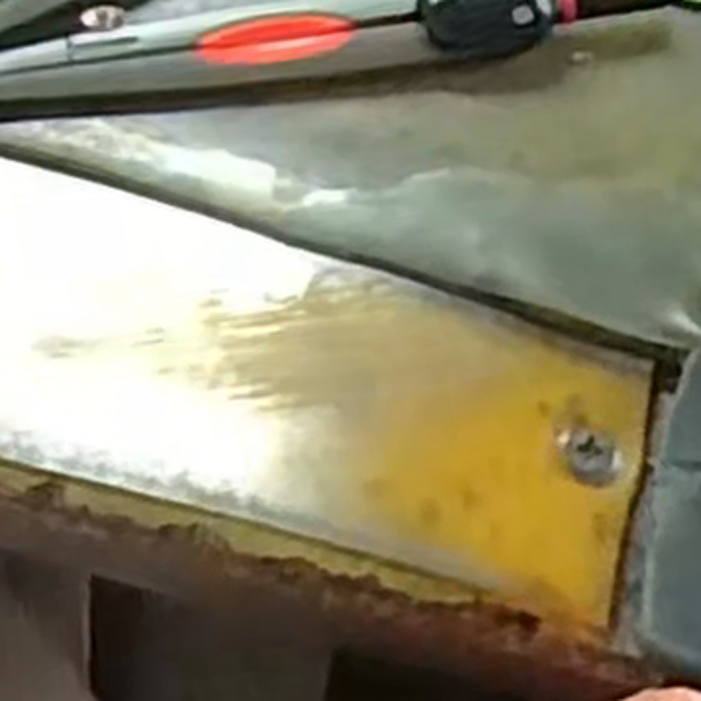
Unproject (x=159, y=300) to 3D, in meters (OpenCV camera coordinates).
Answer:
(-0.030, -0.008, 0.232)

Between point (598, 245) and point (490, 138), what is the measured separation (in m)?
0.028

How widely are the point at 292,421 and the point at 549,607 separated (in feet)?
0.153

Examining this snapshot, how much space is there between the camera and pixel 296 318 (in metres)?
0.232

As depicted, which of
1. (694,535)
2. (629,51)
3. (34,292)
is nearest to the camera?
(694,535)

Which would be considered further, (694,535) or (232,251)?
(232,251)

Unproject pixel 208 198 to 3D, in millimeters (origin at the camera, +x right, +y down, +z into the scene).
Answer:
(-24, -25, 240)

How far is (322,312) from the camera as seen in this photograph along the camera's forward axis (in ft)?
0.763

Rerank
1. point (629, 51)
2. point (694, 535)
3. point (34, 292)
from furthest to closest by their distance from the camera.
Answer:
1. point (629, 51)
2. point (34, 292)
3. point (694, 535)

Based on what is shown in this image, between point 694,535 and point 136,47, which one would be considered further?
point 136,47

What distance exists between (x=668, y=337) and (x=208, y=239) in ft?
0.246

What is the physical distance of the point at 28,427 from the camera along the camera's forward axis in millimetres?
219

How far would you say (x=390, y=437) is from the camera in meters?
0.226

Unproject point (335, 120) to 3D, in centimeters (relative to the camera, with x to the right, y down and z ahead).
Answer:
(-0.3, -4.0, 24.8)

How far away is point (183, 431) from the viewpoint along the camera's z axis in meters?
0.221

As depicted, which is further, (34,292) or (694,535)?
(34,292)

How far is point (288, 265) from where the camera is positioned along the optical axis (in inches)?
9.28

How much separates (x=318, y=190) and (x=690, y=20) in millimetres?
76

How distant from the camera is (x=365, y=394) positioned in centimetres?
22.8

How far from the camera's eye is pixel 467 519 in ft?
0.730

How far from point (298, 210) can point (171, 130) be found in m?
0.028

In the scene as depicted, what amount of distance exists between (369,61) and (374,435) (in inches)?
2.66

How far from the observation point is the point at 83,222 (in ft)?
0.785
